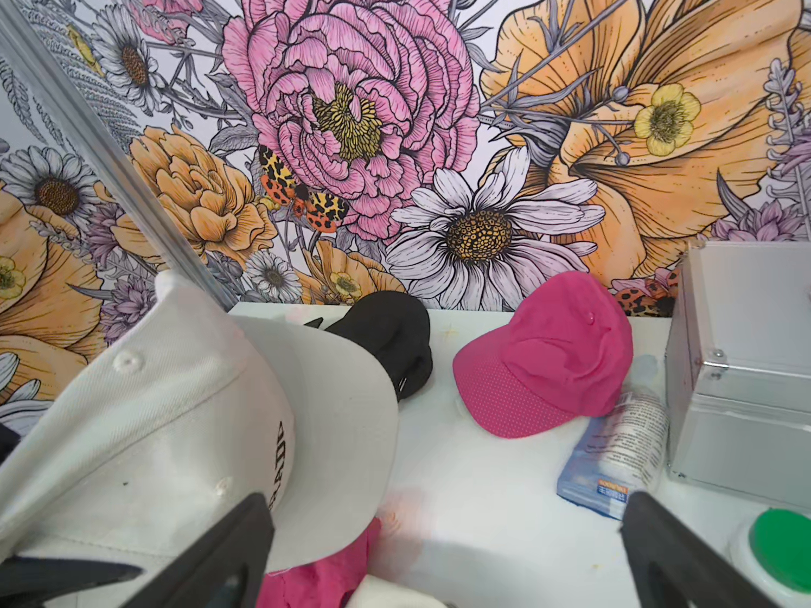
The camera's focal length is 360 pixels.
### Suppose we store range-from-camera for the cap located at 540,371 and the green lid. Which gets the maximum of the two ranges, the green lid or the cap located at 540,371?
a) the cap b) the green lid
a

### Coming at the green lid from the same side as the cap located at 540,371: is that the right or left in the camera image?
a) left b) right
a

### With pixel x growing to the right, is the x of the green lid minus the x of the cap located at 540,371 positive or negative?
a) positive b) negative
a

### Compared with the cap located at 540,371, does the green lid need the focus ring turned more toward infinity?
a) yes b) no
b

